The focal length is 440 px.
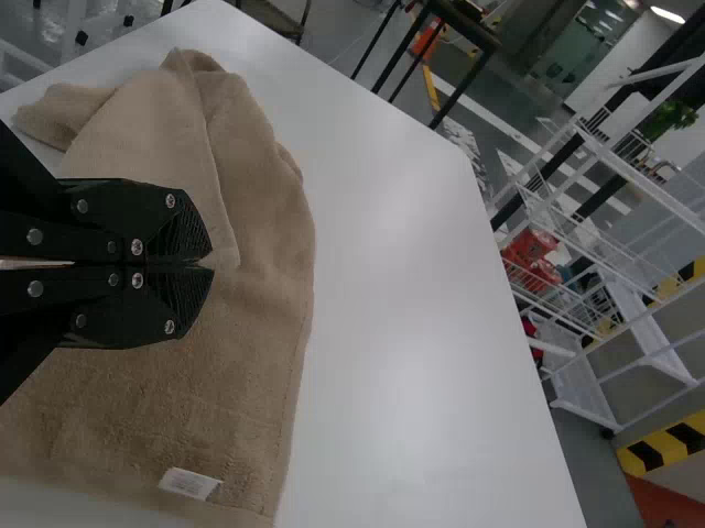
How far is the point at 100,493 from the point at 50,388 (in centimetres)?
5.9

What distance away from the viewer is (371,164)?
65.5 centimetres

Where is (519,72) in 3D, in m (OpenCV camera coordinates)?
(2.883, -3.388, 7.676)

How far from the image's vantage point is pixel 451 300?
511mm

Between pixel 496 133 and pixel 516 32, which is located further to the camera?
pixel 516 32

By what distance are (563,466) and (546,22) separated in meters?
8.455

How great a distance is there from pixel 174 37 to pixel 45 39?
167.7cm

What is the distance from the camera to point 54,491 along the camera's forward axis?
0.676 feet

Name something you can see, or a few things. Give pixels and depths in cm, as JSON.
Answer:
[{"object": "small white label", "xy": [191, 483], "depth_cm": 23.2}]

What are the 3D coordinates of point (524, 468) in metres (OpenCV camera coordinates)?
(0.150, 0.186, 0.386)

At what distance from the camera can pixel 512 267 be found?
1.632m

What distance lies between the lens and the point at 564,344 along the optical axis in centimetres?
209.6

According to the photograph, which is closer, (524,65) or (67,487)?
(67,487)

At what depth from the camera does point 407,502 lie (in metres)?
0.302

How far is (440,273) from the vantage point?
541mm

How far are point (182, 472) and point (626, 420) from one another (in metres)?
2.254

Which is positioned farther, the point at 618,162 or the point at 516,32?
the point at 516,32

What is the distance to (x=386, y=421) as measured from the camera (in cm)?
34.1
